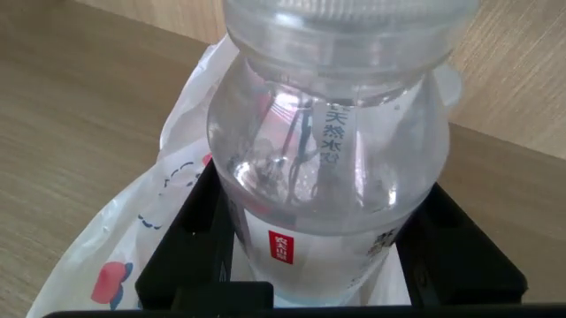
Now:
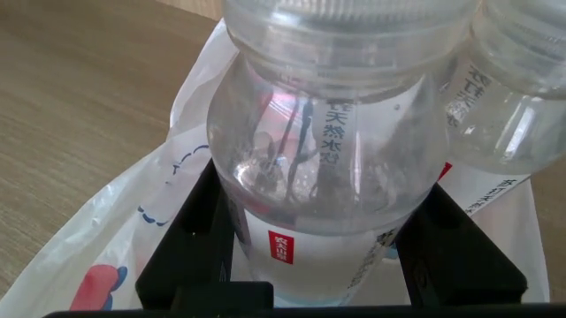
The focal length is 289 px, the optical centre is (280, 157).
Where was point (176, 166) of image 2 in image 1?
[167, 180]
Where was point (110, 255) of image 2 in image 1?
[119, 254]
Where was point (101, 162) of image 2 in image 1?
[98, 176]
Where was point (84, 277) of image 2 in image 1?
[99, 272]
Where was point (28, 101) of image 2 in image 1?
[25, 122]
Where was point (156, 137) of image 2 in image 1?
[146, 151]
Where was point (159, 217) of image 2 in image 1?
[156, 222]
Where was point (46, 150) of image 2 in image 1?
[47, 167]
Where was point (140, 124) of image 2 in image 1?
[130, 140]
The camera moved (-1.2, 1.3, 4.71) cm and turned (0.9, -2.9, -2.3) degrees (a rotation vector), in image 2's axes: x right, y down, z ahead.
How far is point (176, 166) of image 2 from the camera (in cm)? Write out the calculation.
Match in image 1: (167, 180)
Lens distortion: small
Corrected for the turn = (167, 180) rotated by (-0.9, 2.9, 2.3) degrees = (183, 180)
Disparity in y = 180 − 166 = 14 px
Pixels from centre = 180 − 157 = 23 px
Depth = (focal length × move down − pixels from centre × move ahead) ÷ disparity = (289 × 1.3 − 23 × 4.71) ÷ 14 = (375.7 − 108.33) ÷ 14 = 267.37 ÷ 14 = 19.1 cm
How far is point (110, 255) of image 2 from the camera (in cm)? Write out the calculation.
Match in image 1: (119, 254)
Lens distortion: small
Corrected for the turn = (119, 254) rotated by (-0.9, 2.9, 2.3) degrees = (133, 250)
Disparity in x = 133 − 110 = 23 px
Pixels from centre = 133 − 280 = -147 px
Depth = (focal length × move right − pixels from centre × move ahead) ÷ disparity = (289 × (-1.2) − (-147) × 4.71) ÷ 23 = (-346.8 − (-692.37)) ÷ 23 = 345.57 ÷ 23 = 15.0 cm
